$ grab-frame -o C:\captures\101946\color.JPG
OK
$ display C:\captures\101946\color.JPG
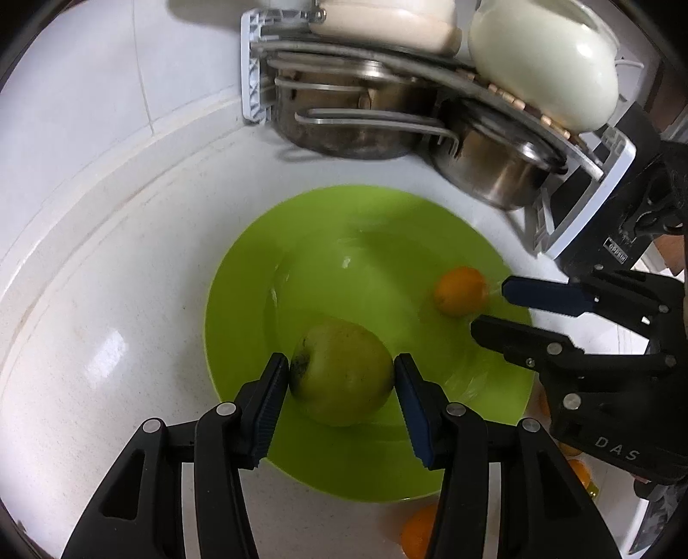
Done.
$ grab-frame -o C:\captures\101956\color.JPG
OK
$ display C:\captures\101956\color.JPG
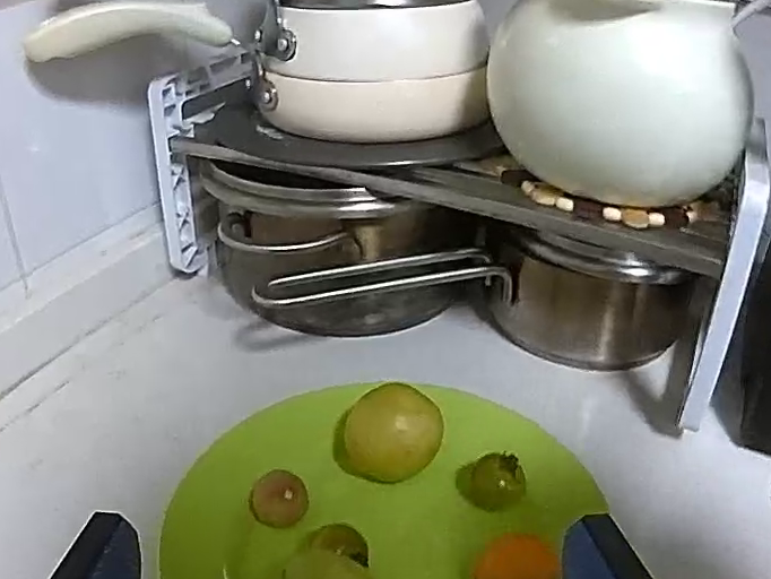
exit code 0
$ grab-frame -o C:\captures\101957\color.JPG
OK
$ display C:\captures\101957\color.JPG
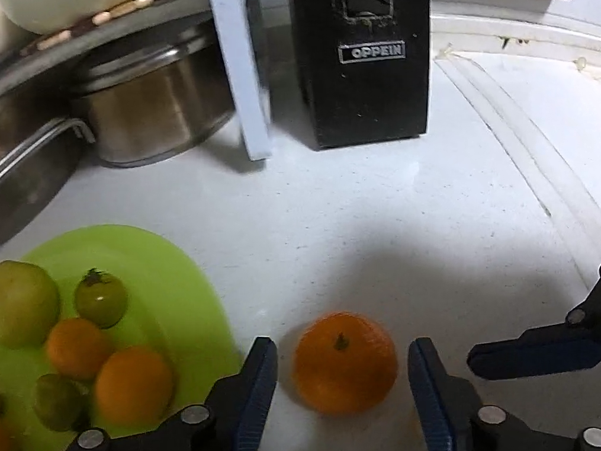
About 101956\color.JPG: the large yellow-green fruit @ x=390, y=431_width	50 mm.
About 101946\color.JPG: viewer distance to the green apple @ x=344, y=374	96 mm.
